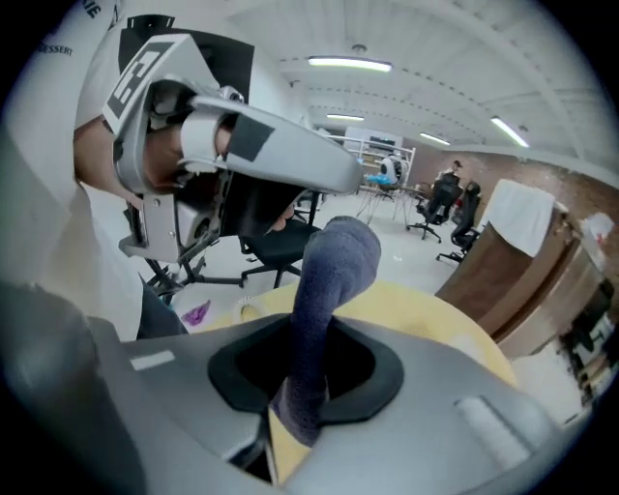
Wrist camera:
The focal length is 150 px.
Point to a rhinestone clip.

The camera can't see the rhinestone clip from here.

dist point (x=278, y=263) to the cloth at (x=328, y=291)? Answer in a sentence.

The actual distance between point (x=278, y=263) and the cloth at (x=328, y=291) is close to 27.1 inches.

